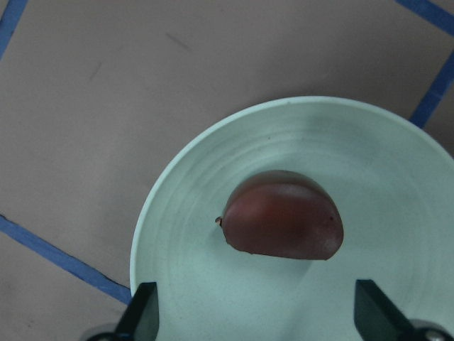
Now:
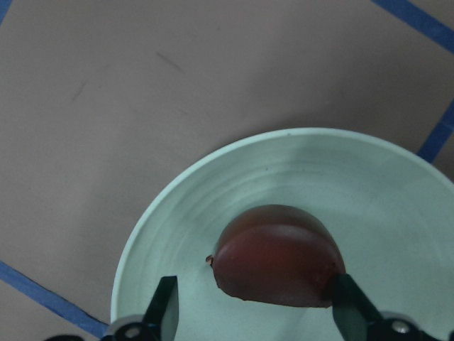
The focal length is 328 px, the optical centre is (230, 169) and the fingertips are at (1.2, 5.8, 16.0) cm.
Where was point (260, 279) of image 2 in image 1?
[265, 233]
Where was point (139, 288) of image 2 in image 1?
[155, 251]
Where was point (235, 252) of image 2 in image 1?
[242, 210]
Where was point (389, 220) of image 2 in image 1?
[383, 183]
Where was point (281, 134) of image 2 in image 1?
[282, 103]
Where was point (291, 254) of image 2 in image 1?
[292, 210]
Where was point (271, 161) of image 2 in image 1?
[273, 130]
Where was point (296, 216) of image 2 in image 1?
[296, 177]
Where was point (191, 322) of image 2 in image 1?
[202, 282]
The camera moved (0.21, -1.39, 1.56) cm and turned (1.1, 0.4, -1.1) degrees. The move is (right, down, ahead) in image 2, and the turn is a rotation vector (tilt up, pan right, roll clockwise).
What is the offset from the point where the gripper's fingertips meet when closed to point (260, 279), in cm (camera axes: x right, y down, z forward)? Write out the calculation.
Same point in image 1: (265, 233)
Lens distortion: small
Corrected for the turn = (265, 233) rotated by (-1.1, -0.4, 1.1) degrees = (262, 240)
Parallax in y = 240 - 279 = -39 px
Pixels from centre = 240 - 169 = 71 px
Depth = (focal length * move down - pixels from centre * move ahead) / parallax = (328 * (-1.39) - 71 * 1.56) / (-39) = (-455.92 - 110.76) / (-39) = -566.68 / (-39) = 14.5 cm
Right of the camera = (x - centre x) * depth / focal length = (260 - 230) * 14.5 / 328 = 1.3 cm
Down from the camera = (y - centre y) * depth / focal length = (279 - 169) * 14.5 / 328 = 4.9 cm
From the fingertips = (right, down, depth) - fingertips = (1.3, 4.9, 14.5) - (1.2, 5.8, 16.0) = (0.1, -0.9, -1.5) cm
Between the fingers? maybe
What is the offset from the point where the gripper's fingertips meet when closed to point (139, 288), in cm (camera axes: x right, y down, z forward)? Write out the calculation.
Same point in image 1: (155, 251)
Lens distortion: small
Corrected for the turn = (155, 251) rotated by (-1.1, -0.4, 1.1) degrees = (151, 256)
Parallax in y = 256 - 288 = -32 px
Pixels from centre = 256 - 169 = 87 px
Depth = (focal length * move down - pixels from centre * move ahead) / parallax = (328 * (-1.39) - 87 * 1.56) / (-32) = (-455.92 - 135.72) / (-32) = -591.64 / (-32) = 18.5 cm
Right of the camera = (x - centre x) * depth / focal length = (139 - 230) * 18.5 / 328 = -5.1 cm
Down from the camera = (y - centre y) * depth / focal length = (288 - 169) * 18.5 / 328 = 6.7 cm
From the fingertips = (right, down, depth) - fingertips = (-5.1, 6.7, 18.5) - (1.2, 5.8, 16.0) = (-6.3, 0.9, 2.5) cm
Between the fingers? no
